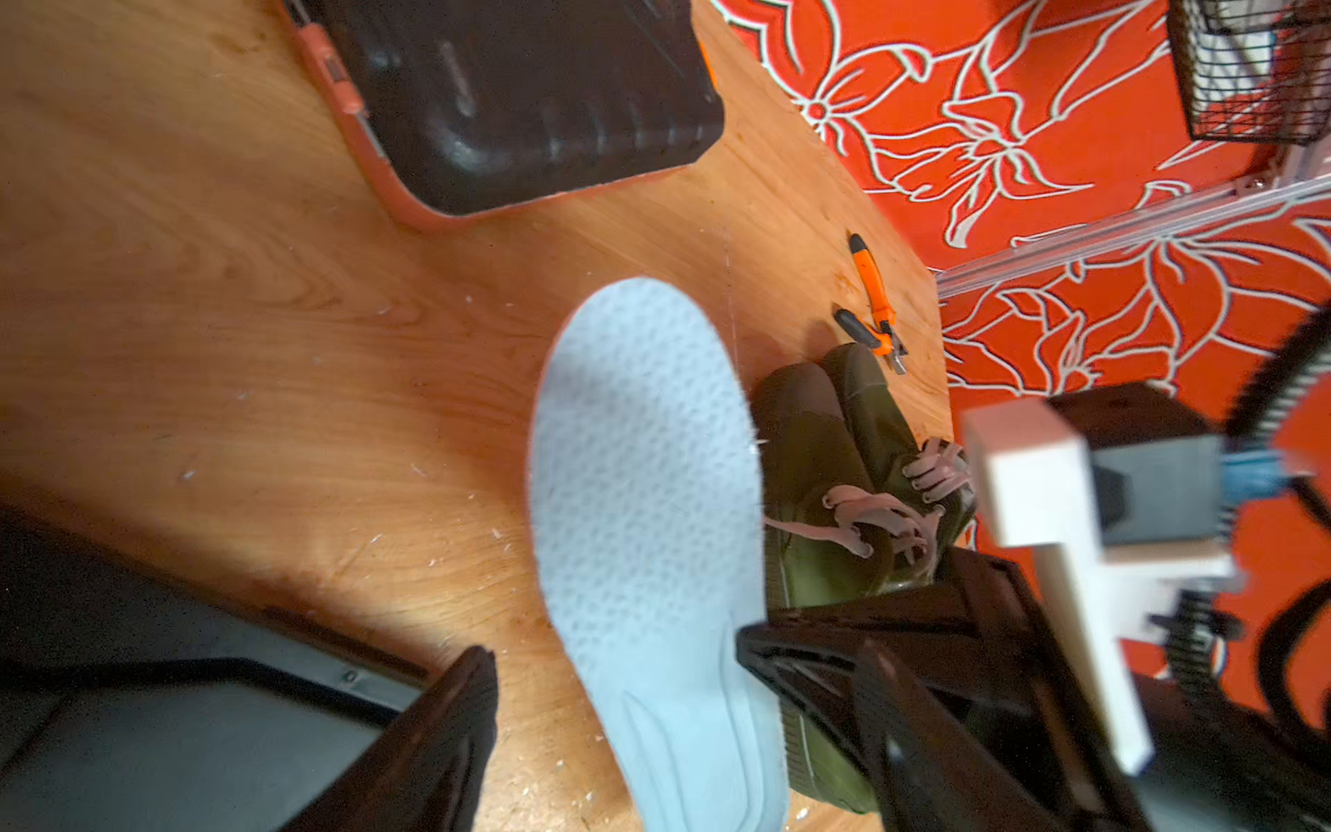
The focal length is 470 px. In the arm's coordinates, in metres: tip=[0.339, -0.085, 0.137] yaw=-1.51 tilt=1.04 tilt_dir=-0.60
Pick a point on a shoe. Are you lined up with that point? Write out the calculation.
Shoe: pixel (812, 462)
Spot straight below the gripper: (444, 611)
Error right in the image ~ 0.213 m
Error up in the image ~ 0.072 m
Image right, in the arm's axes = (cos(yaw), sin(yaw)) = (cos(-1.51), sin(-1.51)) = (0.061, -0.998)
Image up, in the arm's axes = (-sin(yaw), cos(yaw)) = (0.998, 0.061)
Move = error right * image right + error up * image up = 0.213 * (0.061, -0.998) + 0.072 * (0.998, 0.061) = (0.085, -0.208) m
Target = tip + move = (0.339, -0.085) + (0.085, -0.208) = (0.424, -0.293) m
Distance to move = sqrt(0.085**2 + (-0.208)**2) = 0.225 m
Lined up (within 0.02 m)? 0.225 >= 0.02, so no
